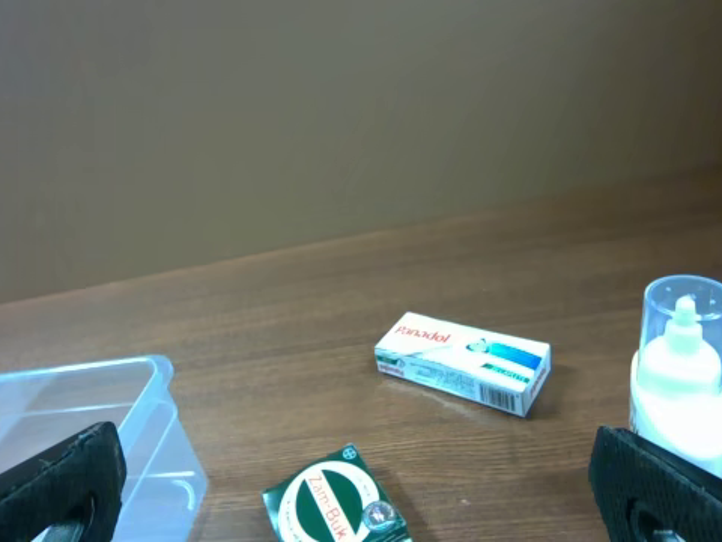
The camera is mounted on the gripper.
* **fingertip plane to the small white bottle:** 7 cm
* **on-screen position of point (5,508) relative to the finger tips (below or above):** Below
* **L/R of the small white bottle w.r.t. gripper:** Right
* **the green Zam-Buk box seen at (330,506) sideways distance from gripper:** Left 2 cm
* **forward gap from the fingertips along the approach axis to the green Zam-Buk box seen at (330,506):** 11 cm
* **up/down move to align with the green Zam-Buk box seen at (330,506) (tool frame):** Down 15 cm
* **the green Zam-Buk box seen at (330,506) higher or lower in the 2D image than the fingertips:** Lower
